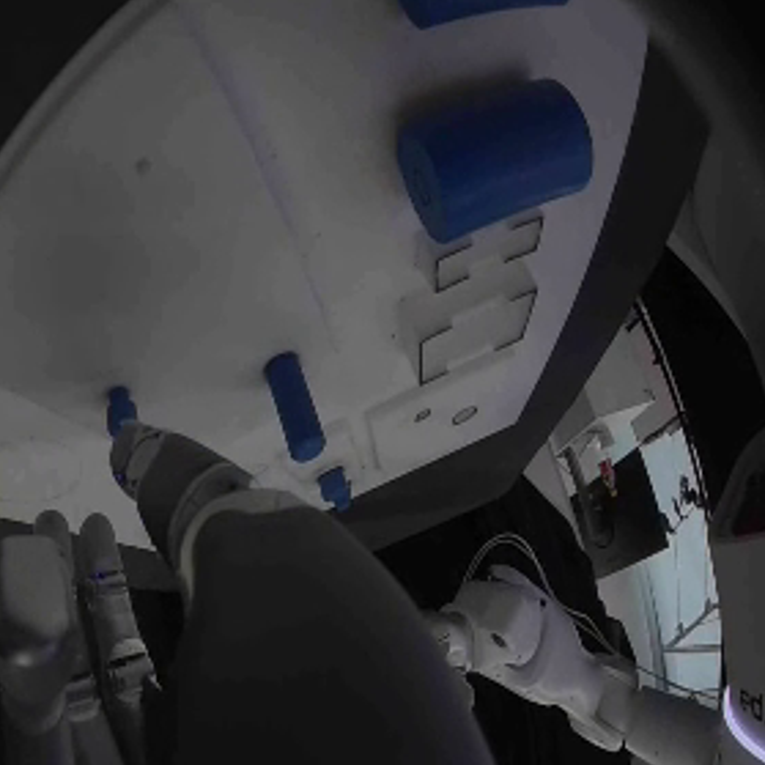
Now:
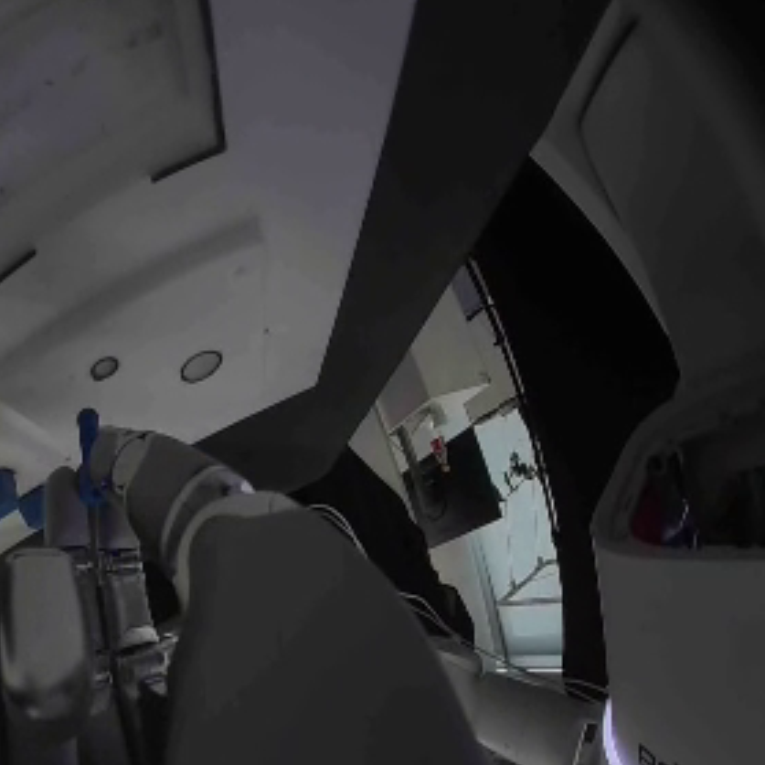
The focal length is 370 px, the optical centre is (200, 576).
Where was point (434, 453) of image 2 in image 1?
[602, 476]
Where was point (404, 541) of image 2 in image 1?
[573, 569]
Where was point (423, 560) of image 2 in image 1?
[591, 590]
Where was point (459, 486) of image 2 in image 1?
[626, 512]
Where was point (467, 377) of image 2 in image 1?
[632, 394]
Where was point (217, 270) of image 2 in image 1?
[490, 367]
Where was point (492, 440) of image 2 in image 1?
[659, 462]
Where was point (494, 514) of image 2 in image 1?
[661, 544]
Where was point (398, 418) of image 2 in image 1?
[566, 439]
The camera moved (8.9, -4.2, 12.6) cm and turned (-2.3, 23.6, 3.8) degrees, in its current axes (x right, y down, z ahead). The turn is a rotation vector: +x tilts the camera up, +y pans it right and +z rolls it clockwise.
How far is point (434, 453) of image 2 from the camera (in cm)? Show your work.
Same point in image 1: (602, 476)
Lens distortion: too large to triangulate
Depth: about 143.7 cm
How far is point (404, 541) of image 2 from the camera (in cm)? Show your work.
Same point in image 1: (573, 569)
Lens distortion: too large to triangulate
Depth: about 136.5 cm
